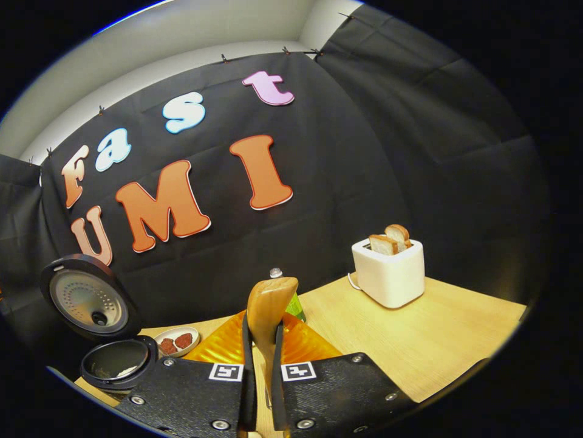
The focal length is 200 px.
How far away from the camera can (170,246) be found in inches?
24.38

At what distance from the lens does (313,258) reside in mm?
730

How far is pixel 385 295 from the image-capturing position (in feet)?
1.310

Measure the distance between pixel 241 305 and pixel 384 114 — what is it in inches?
43.19

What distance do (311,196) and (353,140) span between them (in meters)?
0.354

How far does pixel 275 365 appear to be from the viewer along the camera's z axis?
0.064 meters

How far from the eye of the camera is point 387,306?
39.9cm

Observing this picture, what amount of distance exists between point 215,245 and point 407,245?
1.993ft

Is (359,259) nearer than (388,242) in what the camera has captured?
No

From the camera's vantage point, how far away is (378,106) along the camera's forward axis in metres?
0.672

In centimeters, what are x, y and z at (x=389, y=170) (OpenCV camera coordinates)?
(45.7, -24.8, 78.9)

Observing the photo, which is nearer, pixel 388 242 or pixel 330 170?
pixel 388 242

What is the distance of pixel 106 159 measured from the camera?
53.9 cm

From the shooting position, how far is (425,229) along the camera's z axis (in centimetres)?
69.2

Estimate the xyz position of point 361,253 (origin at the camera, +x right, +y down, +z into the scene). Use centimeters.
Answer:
(19.2, 10.4, 49.5)

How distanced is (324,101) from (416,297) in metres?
0.914

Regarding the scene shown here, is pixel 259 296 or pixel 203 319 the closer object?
pixel 259 296

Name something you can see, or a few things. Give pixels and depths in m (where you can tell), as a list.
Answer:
- counter (416, 340)
- cooker (118, 362)
- wooden spoon (268, 310): 0.097 m
